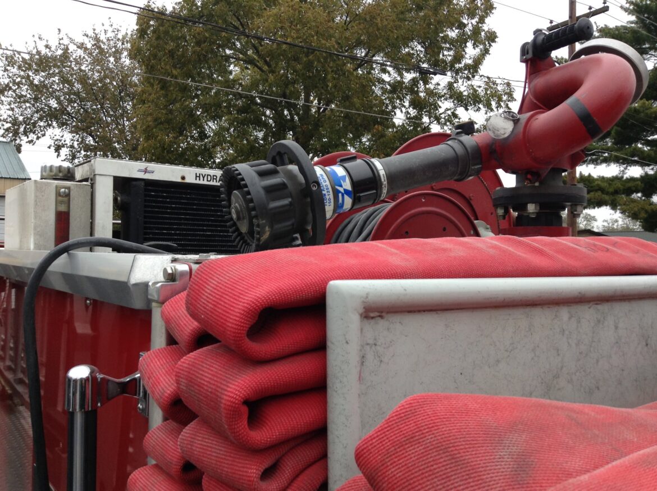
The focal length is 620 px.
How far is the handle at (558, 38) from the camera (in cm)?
128.5
